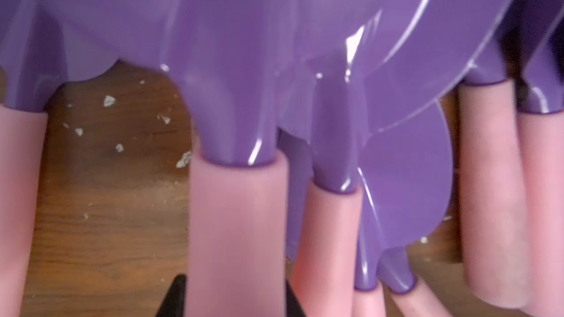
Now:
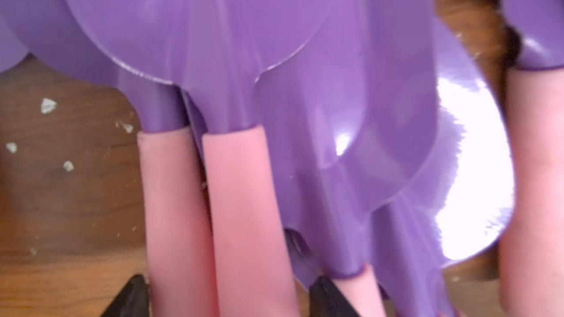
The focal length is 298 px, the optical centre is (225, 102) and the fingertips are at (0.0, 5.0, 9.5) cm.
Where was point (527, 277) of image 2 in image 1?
[479, 251]
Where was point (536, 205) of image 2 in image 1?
[484, 192]
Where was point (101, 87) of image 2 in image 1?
[148, 89]
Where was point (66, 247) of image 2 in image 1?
[111, 213]
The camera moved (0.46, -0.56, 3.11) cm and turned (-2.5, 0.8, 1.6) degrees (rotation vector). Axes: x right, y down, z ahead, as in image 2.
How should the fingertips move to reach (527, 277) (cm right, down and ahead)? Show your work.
Same point in image 1: (479, 251)
Lens distortion: small
Without the rotation = (479, 251) rotated by (2.5, -0.8, -1.6) degrees = (471, 227)
Parallax in x = 471 - 527 = -56 px
Pixels from centre = 471 - 225 = 246 px
Depth = (focal length * move right - pixels from centre * move ahead) / parallax = (298 * 0.46 - 246 * 3.11) / (-56) = (137.08 - 765.06) / (-56) = -627.98 / (-56) = 11.2 cm
Right of the camera ≈ 11.4 cm
Down from the camera ≈ 6.1 cm
Offset = (right, down, depth) - fingertips = (11.4, 6.1, 11.2) - (0.0, 5.0, 9.5) = (11.4, 1.1, 1.7) cm
Between the fingers? no
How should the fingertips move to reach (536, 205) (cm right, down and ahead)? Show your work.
Same point in image 1: (484, 192)
Lens distortion: small
Without the rotation = (484, 192) rotated by (2.5, -0.8, -1.6) degrees = (476, 170)
Parallax in x = 476 - 536 = -60 px
Pixels from centre = 476 - 225 = 251 px
Depth = (focal length * move right - pixels from centre * move ahead) / parallax = (298 * 0.46 - 251 * 3.11) / (-60) = (137.08 - 780.61) / (-60) = -643.53 / (-60) = 10.7 cm
Right of the camera ≈ 11.2 cm
Down from the camera ≈ 3.4 cm
Offset = (right, down, depth) - fingertips = (11.2, 3.4, 10.7) - (0.0, 5.0, 9.5) = (11.2, -1.6, 1.2) cm
Between the fingers? no
